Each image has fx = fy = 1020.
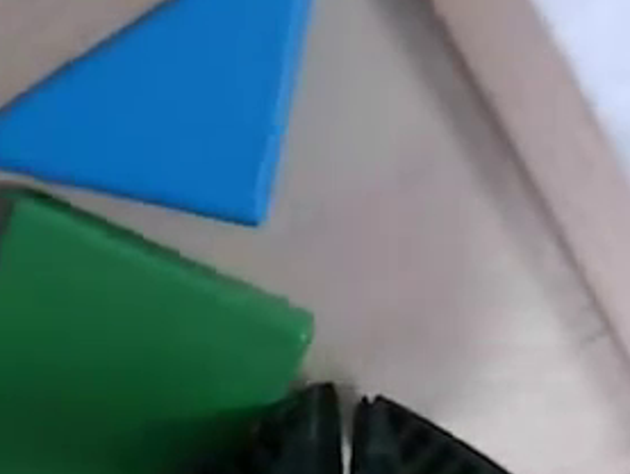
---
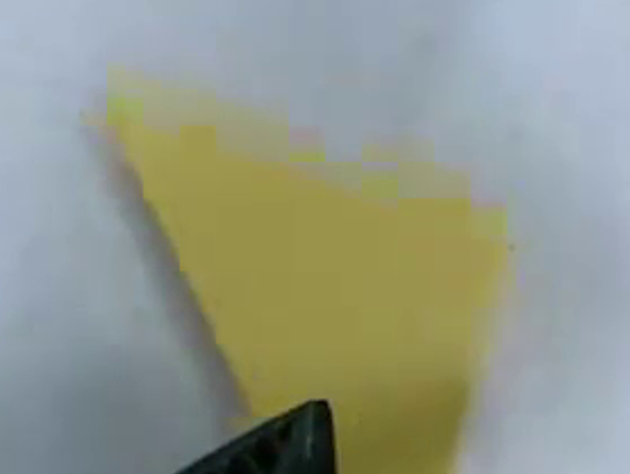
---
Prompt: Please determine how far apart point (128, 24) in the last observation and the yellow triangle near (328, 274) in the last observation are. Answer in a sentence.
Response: The real-world distance between point (128, 24) in the last observation and the yellow triangle near (328, 274) in the last observation is approximately 5.2 cm.

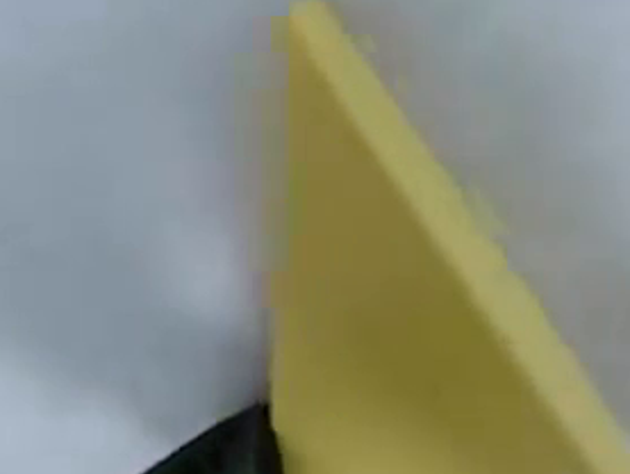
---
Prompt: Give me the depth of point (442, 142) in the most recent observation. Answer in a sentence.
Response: Point (442, 142) in the most recent observation is at a depth of 9.4 cm.

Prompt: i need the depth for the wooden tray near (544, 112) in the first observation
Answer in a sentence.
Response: The camera sees the wooden tray near (544, 112) in the first observation at a depth of 11.3 cm.

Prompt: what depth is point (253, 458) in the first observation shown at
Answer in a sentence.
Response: Looking through the camera, point (253, 458) in the first observation shown is about 11.1 cm away.

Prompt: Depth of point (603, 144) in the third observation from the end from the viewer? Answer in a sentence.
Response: From the lens, point (603, 144) in the third observation from the end is about 11.4 cm away.

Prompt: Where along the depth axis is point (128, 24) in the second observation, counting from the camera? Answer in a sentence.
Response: Point (128, 24) in the second observation lies at roughly 16.8 cm from the camera.

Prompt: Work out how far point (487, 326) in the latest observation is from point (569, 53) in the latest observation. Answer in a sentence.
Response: The straight-line distance between point (487, 326) in the latest observation and point (569, 53) in the latest observation is 2.5 cm.

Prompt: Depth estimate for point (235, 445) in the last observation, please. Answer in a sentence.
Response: The range from the camera to point (235, 445) in the last observation is 10.8 cm.

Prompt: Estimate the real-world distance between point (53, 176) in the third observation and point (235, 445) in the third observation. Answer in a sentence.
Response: Measured point to point, point (53, 176) in the third observation and point (235, 445) in the third observation are 3.3 cm apart.

